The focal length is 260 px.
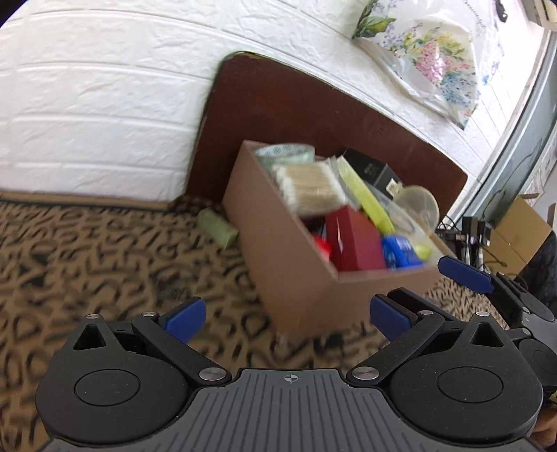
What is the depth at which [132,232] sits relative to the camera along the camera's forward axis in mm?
296

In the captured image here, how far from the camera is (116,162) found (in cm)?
32.0

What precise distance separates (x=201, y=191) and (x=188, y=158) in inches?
2.31

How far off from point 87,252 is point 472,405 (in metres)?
0.344

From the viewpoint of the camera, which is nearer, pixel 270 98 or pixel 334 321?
pixel 334 321

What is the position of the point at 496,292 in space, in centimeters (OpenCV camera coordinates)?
(16.7, 4.5, 15.6)

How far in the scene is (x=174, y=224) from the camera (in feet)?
1.124

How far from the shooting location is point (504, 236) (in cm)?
115.9

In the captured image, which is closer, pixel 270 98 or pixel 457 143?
pixel 270 98

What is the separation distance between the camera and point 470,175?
835mm

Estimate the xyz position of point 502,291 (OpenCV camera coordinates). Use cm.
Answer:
(16.8, 4.3, 15.0)

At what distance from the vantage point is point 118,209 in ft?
1.033

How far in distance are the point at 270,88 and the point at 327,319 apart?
1.051 ft

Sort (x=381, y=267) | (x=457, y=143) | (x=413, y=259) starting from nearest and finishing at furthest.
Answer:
(x=381, y=267), (x=413, y=259), (x=457, y=143)

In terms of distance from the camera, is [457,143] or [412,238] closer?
[412,238]

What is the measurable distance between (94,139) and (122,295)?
234 mm

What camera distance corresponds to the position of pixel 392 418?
0.041 meters

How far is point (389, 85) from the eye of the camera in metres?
0.428

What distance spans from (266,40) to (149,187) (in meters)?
0.291

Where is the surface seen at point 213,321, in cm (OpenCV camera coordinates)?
(-7.9, 9.0, 25.6)

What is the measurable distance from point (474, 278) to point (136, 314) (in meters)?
0.311

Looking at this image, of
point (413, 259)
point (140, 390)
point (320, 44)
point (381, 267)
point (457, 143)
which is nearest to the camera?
point (140, 390)

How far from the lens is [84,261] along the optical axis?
0.747ft
